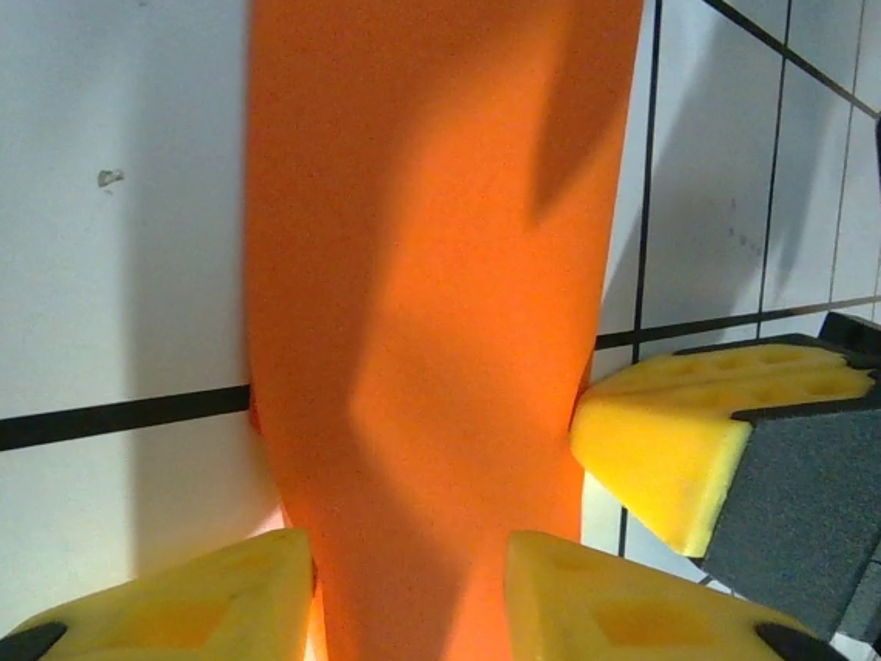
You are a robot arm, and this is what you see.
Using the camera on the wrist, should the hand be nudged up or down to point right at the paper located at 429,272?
The answer is up.
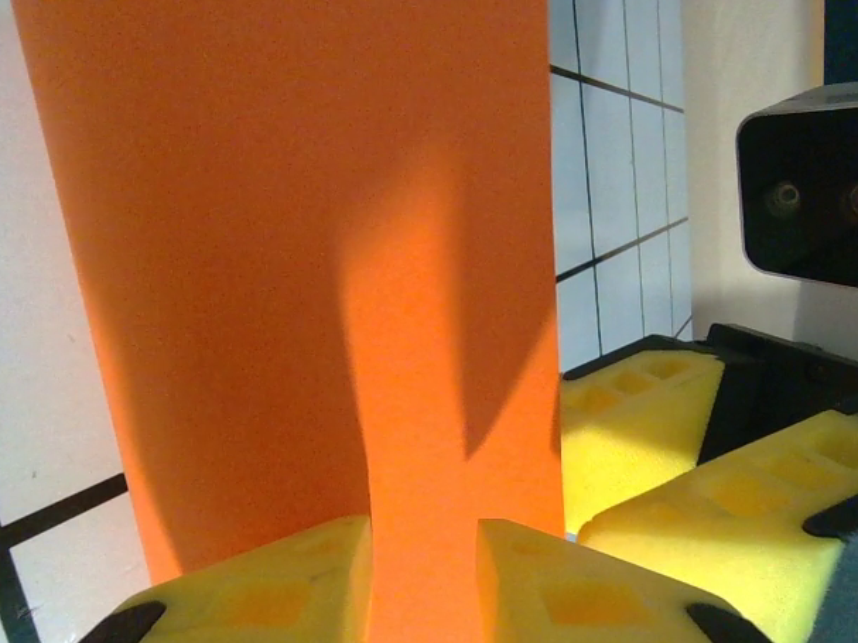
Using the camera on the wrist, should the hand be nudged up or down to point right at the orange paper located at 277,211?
The answer is up.
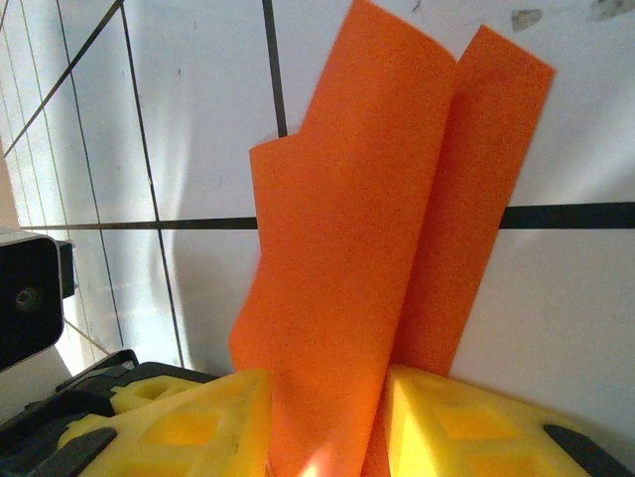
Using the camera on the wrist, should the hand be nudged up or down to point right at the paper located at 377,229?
The answer is up.
